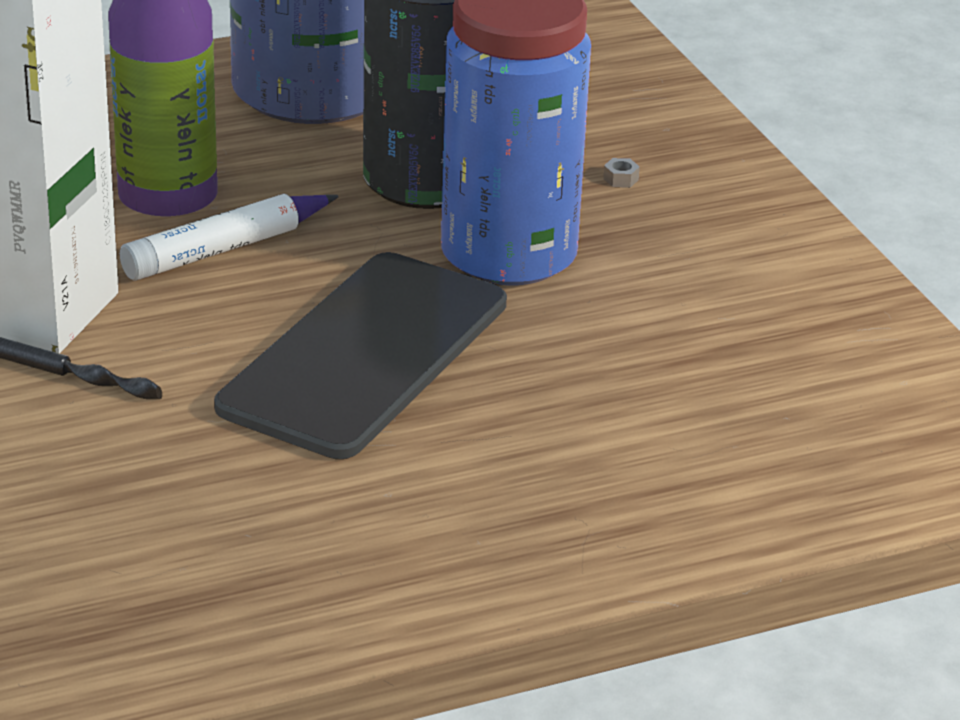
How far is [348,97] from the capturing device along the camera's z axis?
132.6 cm

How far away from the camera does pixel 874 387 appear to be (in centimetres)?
114.6

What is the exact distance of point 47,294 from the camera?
1.129 meters

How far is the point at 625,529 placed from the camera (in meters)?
1.052

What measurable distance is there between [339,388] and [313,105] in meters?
0.256

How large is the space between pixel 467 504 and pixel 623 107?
14.64 inches

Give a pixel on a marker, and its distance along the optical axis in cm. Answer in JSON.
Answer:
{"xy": [218, 234], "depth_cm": 121.1}

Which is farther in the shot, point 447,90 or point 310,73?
point 310,73

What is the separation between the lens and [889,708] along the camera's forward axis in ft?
7.452

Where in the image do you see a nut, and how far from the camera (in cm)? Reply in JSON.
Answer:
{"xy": [621, 172], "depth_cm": 128.7}

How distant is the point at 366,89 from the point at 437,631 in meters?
0.356

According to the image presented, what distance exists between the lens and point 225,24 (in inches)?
132.77

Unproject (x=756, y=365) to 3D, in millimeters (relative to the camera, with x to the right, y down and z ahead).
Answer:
(130, 3, 1158)

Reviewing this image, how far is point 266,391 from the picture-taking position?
111.3cm

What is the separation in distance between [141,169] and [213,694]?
0.366m

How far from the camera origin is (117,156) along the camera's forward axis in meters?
1.250

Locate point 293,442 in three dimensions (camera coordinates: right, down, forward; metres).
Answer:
(-0.082, 0.036, 1.091)

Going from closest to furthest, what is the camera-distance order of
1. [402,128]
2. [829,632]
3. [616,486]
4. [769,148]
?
[616,486] → [402,128] → [769,148] → [829,632]

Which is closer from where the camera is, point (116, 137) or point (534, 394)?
point (534, 394)
